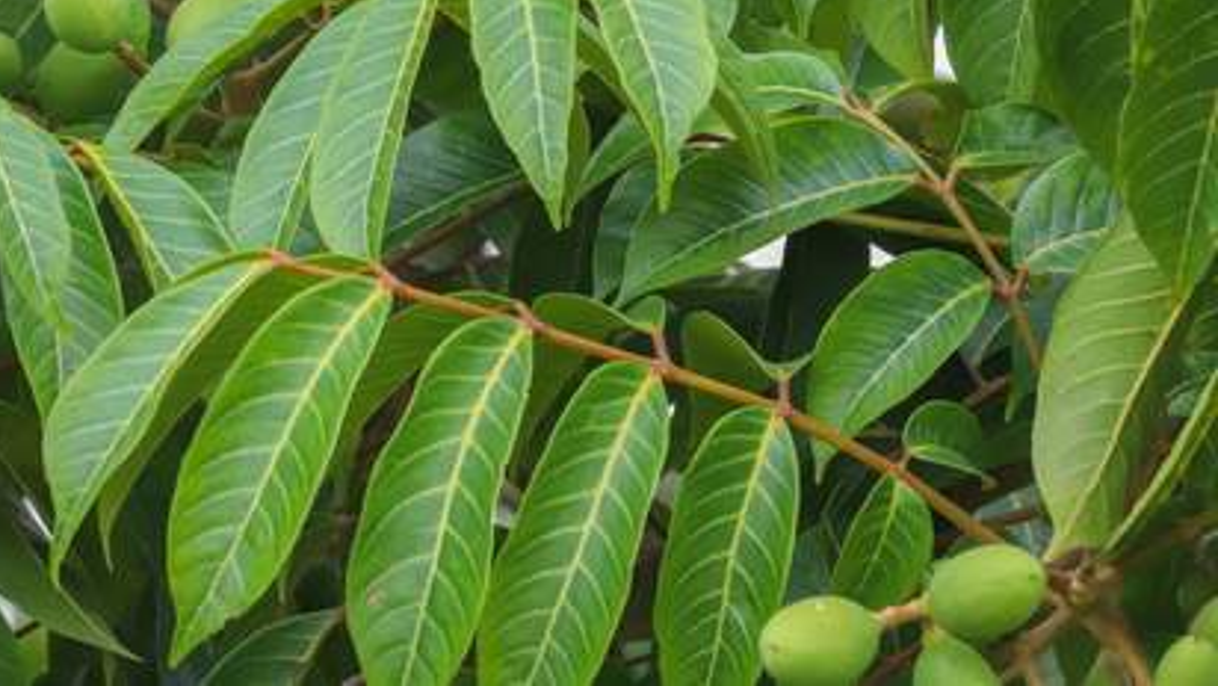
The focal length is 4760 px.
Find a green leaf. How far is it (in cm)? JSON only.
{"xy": [264, 453], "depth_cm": 131.8}
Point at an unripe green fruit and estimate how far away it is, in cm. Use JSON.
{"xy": [985, 592], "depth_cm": 130.8}
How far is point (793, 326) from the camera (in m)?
1.537
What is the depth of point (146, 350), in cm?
132.9
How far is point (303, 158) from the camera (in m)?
1.395
